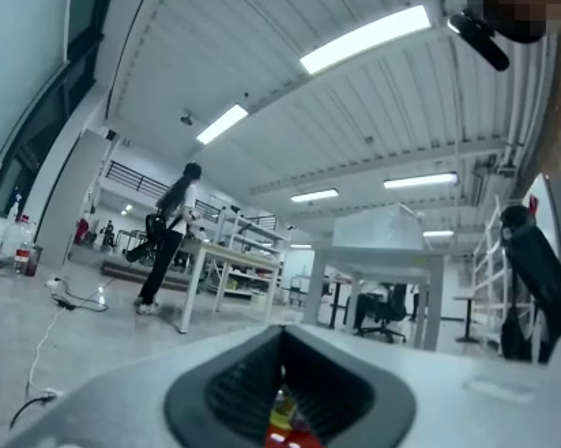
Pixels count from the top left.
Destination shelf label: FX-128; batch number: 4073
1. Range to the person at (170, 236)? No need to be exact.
5 ft.
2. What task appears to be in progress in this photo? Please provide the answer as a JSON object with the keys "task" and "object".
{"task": "apparently grasping or holding an item with the gripper", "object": "partly hidden red and yellow item"}
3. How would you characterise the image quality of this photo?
The image is somewhat soft and distorted by a wide-angle lens, with a cool, bluish-green tint.
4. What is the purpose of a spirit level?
A spirit level is used to check whether a surface is horizontal or vertical.
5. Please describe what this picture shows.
The picture shows a tilted, wide-angle view of a large indoor workspace with tables, shelving and ceiling lights, a person standing beside a table, and dark gripper fingers in the foreground.
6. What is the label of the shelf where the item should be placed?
The destination shelf label is FX-128.
